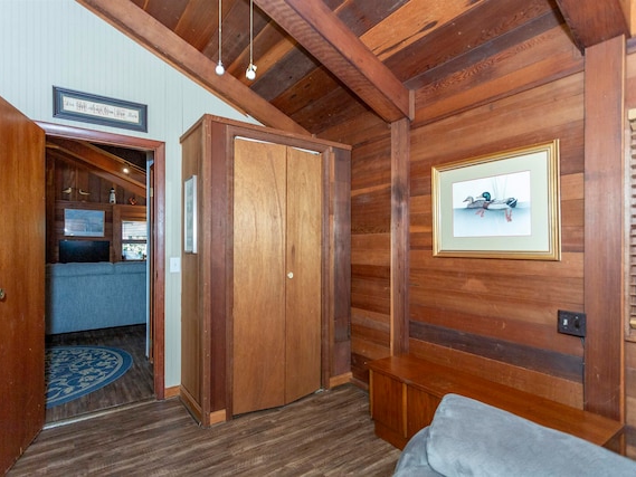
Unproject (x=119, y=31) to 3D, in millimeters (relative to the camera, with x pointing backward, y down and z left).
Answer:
(-2780, -1683, 1621)

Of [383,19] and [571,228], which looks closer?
[571,228]

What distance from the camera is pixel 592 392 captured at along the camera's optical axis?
5.52 ft

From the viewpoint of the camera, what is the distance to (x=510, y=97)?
2.01m

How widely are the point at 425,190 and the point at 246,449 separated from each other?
209 centimetres

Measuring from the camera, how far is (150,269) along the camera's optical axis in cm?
339

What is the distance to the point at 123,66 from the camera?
2796 millimetres

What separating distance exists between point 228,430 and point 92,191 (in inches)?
314

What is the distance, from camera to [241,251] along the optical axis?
2.60m

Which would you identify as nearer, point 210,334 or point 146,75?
point 210,334

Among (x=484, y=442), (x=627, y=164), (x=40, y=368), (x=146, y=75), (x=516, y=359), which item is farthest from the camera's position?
(x=146, y=75)

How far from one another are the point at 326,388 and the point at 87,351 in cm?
294

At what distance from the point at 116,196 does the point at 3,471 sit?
25.7ft

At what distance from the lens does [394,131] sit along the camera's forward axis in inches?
106

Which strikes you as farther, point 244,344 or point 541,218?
point 244,344

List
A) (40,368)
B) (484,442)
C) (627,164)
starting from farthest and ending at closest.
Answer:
1. (40,368)
2. (627,164)
3. (484,442)

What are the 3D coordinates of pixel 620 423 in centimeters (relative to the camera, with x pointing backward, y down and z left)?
(-157, 83, -135)

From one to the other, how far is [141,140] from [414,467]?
2.92 metres

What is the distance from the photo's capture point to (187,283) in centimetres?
283

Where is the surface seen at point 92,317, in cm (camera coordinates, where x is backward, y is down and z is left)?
(-481, 112, 319)

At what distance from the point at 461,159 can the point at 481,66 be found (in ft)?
1.84

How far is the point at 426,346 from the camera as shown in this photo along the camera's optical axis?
2463mm

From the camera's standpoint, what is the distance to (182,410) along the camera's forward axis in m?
2.67
